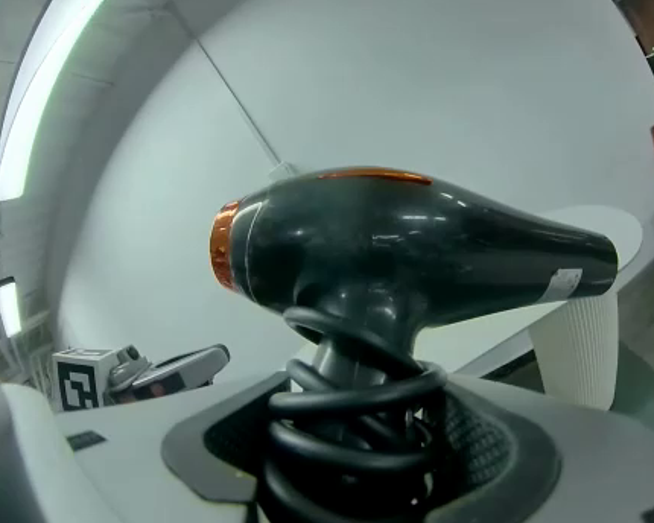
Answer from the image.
The z-distance from the camera to pixel x=457, y=288 is 9 cm.
From where the picture was taken, pixel x=327, y=329 is about 9 cm away.
The distance from the camera to pixel x=485, y=137 is 64 cm.
Pixel x=367, y=76 and pixel x=327, y=329 sit about 91 cm from each other.
From the viewpoint of this photo, pixel x=201, y=108 is 83 cm away.
